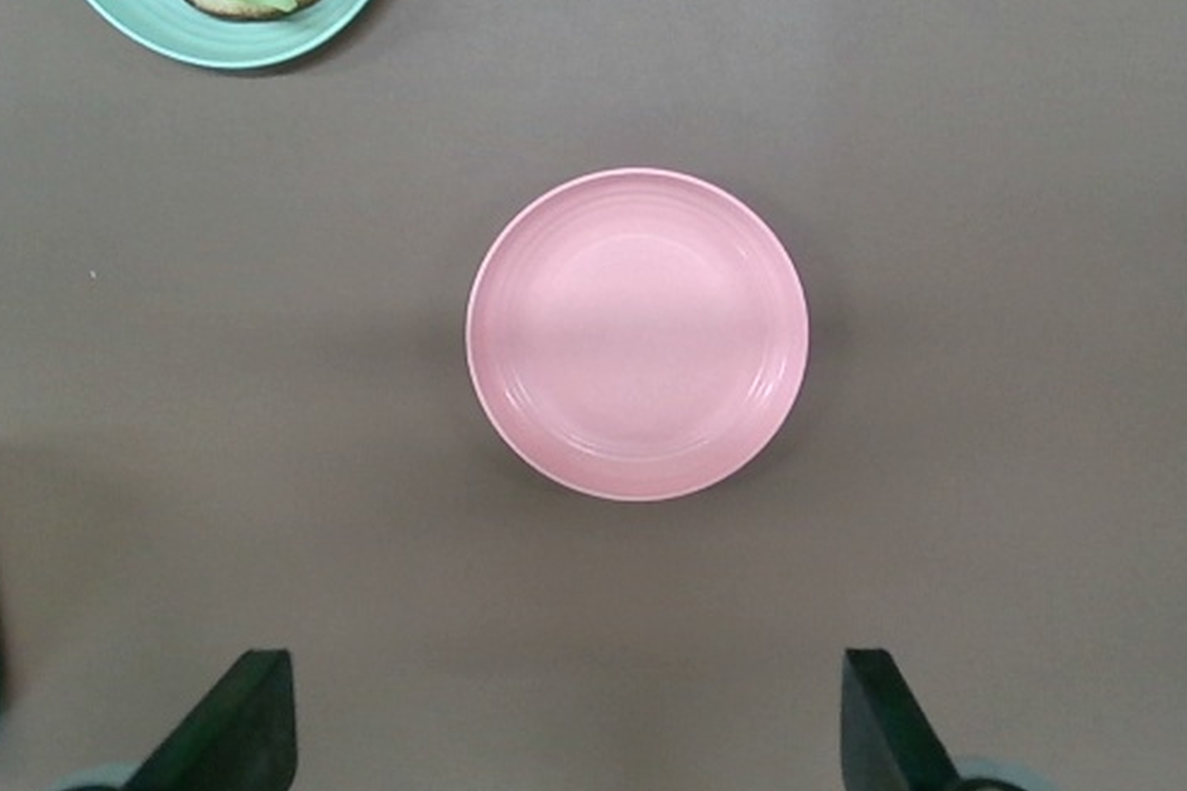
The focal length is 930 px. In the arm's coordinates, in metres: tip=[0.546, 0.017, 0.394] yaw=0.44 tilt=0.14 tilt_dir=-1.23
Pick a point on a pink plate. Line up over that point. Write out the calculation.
Pink plate: at (639, 310)
Going straight down, the gripper lands at: (620, 270)
Gap right in the picture ≈ 0.010 m
Gap up in the picture ≈ -0.025 m
Picture right, in the arm's axes = (cos(yaw), sin(yaw)) = (cos(0.44), sin(0.44)) = (0.905, 0.426)
Picture up, in the arm's axes = (-sin(yaw), cos(yaw)) = (-0.426, 0.905)
Move = gap right · picture right + gap up · picture up = 0.010 · (0.905, 0.426) + (-0.025) · (-0.426, 0.905) = (0.020, -0.018) m
New position = tip + move = (0.546, 0.017) + (0.020, -0.018) = (0.566, -0.001) m
Length of the move = √(0.020² + (-0.018)²) = 0.027 m
Lined up already (within 0.02 m)? 0.027 ≥ 0.02, so no
